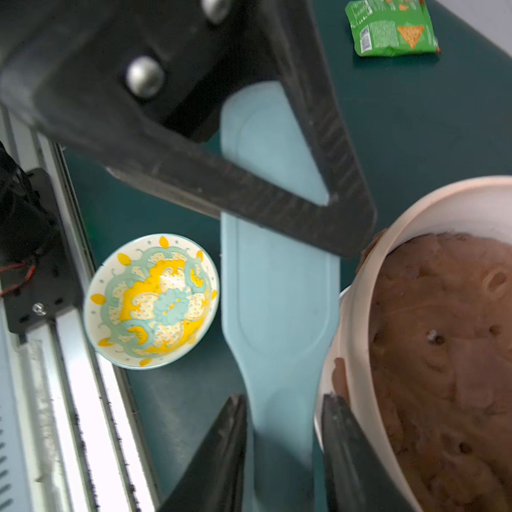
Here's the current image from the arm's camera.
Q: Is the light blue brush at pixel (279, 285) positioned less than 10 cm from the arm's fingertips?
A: Yes
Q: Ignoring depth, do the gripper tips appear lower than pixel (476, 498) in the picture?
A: No
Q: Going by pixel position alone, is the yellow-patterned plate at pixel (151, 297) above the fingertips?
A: Yes
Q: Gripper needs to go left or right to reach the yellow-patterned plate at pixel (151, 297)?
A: Left
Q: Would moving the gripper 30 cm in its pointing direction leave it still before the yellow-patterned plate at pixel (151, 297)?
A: No
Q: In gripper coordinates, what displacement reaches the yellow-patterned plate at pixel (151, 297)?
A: 14.2 cm left; 10.1 cm down; 20.5 cm forward
